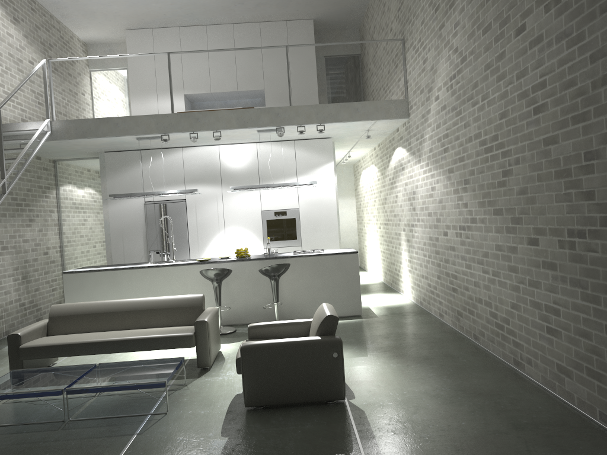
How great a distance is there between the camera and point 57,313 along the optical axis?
20.1 ft

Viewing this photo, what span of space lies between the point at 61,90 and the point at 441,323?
8.84 meters

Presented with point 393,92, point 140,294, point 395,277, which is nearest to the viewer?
point 140,294

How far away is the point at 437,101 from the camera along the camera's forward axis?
677 cm

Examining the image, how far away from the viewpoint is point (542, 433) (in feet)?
11.4

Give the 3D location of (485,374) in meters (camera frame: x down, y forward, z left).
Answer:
(1.34, 4.79, -1.66)

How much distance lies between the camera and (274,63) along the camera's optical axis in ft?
38.8

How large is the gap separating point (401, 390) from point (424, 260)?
3.72 m

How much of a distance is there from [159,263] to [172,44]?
5.68m

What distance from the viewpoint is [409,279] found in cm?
904

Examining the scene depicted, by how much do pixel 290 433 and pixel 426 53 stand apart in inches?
212

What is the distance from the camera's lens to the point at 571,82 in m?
3.63

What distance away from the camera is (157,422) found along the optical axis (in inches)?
163

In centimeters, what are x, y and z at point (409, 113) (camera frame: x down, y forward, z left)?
(-180, 829, -167)

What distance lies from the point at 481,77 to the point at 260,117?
12.7ft

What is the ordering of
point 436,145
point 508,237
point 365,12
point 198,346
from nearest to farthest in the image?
point 508,237 → point 198,346 → point 436,145 → point 365,12

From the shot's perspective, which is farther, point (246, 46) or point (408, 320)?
point (246, 46)

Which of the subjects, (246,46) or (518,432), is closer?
(518,432)

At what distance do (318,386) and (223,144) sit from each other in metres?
6.37

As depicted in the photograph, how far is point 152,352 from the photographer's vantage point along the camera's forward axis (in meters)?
6.48

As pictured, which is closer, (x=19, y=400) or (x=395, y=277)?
(x=19, y=400)

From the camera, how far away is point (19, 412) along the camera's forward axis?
4.60 metres

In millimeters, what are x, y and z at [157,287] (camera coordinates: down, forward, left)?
(886, 7822, 2165)
